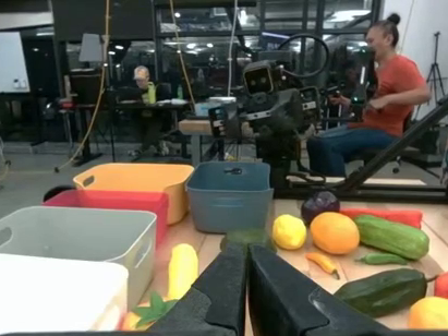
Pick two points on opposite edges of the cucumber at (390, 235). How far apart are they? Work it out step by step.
Actual size ≈ 4.2 cm
Opposite edges: (386, 251), (395, 223)
Size in pixels = √((395 - 386)² + (251 - 223)²) = 29 px
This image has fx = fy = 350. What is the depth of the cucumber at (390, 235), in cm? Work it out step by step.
Depth = focal length × actual size / size in pixels = 350 × 4.2 / 29 = 50.7 cm
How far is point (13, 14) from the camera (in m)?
4.243
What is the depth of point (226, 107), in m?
0.584
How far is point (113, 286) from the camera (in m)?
0.298
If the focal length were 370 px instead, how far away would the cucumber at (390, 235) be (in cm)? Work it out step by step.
Depth = focal length × actual size / size in pixels = 370 × 4.2 / 29 = 53.6 cm
